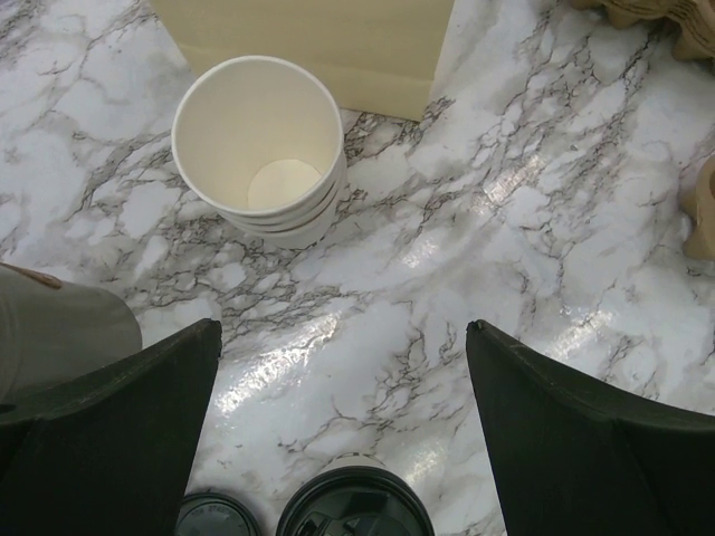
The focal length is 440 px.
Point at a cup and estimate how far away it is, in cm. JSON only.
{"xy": [257, 133], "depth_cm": 29.0}
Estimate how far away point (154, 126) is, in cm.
39.7
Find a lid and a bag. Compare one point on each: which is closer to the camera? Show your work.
Lid: at (355, 501), depth ≈ 23.7 cm
Bag: at (371, 49), depth ≈ 30.5 cm
Depths: 23.7 < 30.5
Answer: lid
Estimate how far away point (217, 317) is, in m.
0.37
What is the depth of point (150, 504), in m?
0.10
